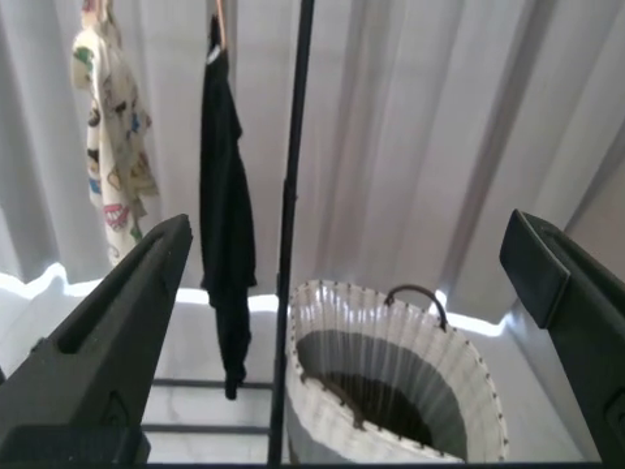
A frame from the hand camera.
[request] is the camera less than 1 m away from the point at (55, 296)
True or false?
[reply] False.
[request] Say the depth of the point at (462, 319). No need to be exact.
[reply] About 1.5 m.
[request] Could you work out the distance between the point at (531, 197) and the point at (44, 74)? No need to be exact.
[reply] About 1.4 m.
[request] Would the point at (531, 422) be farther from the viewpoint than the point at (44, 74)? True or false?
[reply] True.
